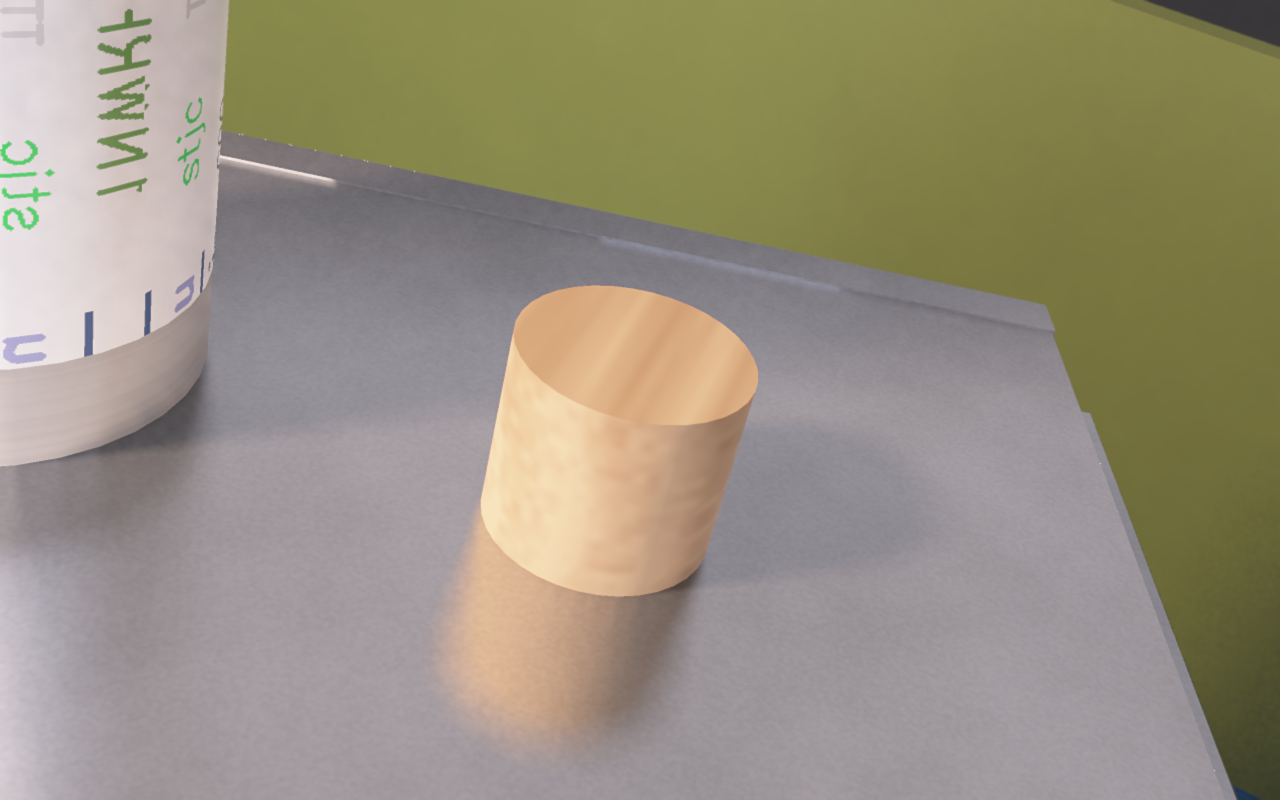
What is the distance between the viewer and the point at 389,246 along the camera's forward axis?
10.06 inches

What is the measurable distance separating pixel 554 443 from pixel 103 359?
5.9cm

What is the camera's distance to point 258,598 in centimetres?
17.9

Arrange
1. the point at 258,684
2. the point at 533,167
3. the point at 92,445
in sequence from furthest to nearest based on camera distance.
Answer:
1. the point at 533,167
2. the point at 92,445
3. the point at 258,684

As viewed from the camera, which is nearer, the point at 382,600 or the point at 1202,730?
the point at 382,600

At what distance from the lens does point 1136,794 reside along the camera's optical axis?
0.600 feet

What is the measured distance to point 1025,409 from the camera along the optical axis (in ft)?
0.838

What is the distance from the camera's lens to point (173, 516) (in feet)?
0.616

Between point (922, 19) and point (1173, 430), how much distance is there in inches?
9.48

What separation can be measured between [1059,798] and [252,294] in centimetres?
14.1

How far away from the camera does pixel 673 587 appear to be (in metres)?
0.197

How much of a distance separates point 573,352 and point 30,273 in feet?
0.215

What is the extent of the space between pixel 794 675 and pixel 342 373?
82 millimetres

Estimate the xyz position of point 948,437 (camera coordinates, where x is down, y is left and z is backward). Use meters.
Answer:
(0.006, -0.051, -0.243)

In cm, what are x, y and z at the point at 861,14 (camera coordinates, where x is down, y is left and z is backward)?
(-18.9, -10.9, -72.6)

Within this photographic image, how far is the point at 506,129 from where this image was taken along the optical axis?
2.781 feet

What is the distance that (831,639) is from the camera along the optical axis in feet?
0.639

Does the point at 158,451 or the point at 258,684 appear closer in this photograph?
the point at 258,684

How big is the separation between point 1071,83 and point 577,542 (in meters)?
0.573

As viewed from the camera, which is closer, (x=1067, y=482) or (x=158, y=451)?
(x=158, y=451)

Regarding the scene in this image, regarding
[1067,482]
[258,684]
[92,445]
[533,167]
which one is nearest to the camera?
[258,684]

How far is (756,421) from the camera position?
9.23 inches

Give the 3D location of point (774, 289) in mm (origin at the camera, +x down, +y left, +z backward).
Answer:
(-20, -25, -272)
